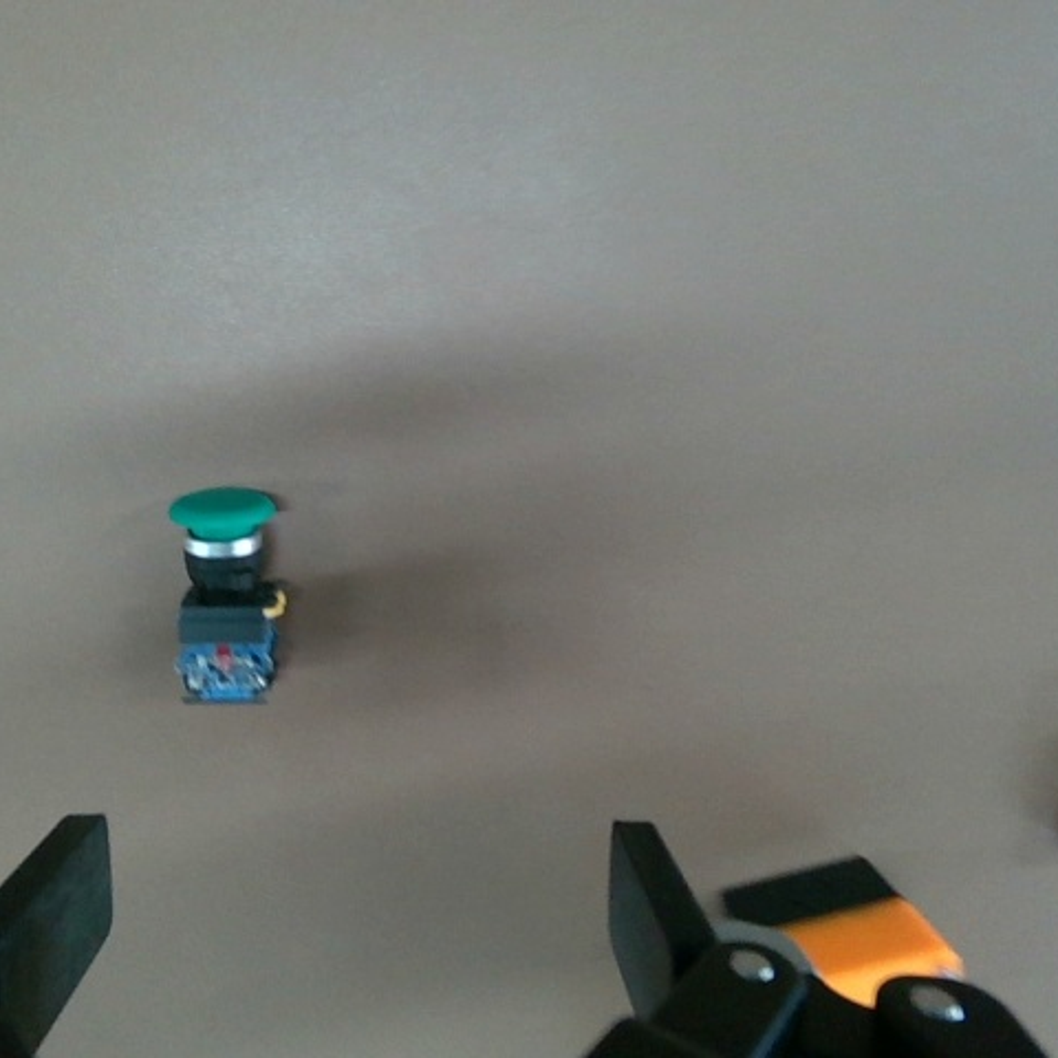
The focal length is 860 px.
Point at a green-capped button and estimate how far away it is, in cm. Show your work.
Position in the image: (214, 512)
Edge pixels: (170, 514), (274, 514)
Span in pixels = 274 - 170 = 104 px
True span ~ 3.8 cm
Distance = focal length * true span / span in pixels = 860 * 3.8 / 104 = 31.4 cm
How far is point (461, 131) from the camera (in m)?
0.309
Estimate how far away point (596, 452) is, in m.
0.341
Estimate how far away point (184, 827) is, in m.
0.373
